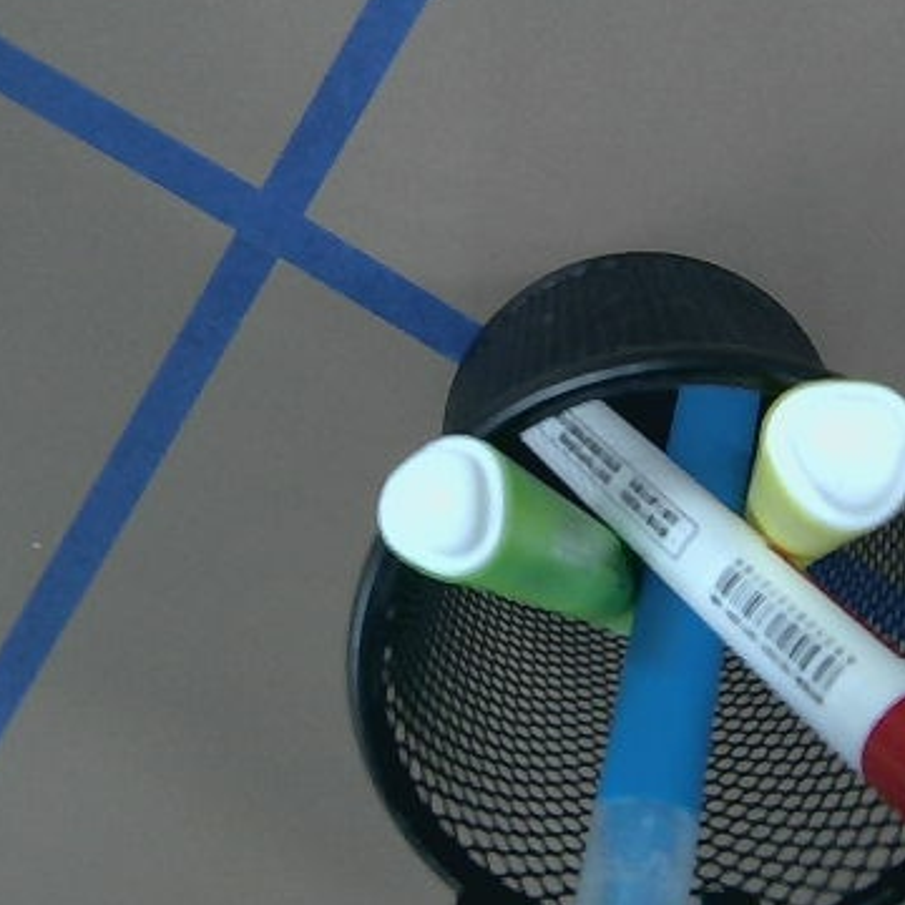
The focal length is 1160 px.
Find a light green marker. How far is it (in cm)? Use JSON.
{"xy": [463, 511], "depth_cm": 13.2}
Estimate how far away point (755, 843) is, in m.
0.20
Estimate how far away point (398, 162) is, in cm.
23.2
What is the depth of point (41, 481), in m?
0.25
